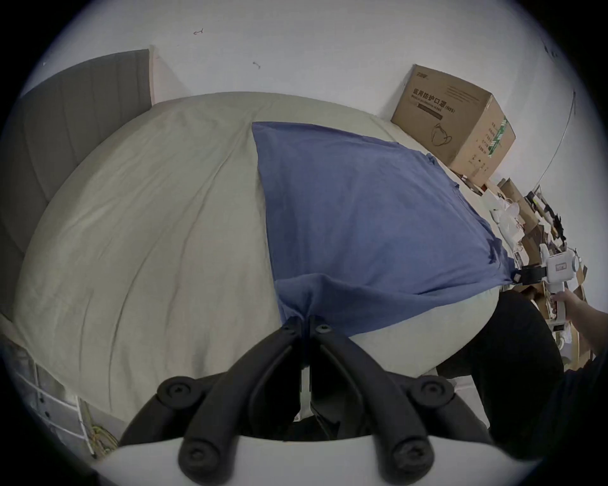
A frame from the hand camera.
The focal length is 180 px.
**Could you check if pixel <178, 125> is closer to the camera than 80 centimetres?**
Yes

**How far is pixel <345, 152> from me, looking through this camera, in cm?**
34.0 centimetres

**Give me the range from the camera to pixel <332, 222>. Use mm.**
210 millimetres

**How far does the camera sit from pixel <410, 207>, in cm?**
27.7 centimetres

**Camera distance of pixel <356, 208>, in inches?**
9.3 inches

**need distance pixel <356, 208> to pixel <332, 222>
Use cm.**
5.2 centimetres

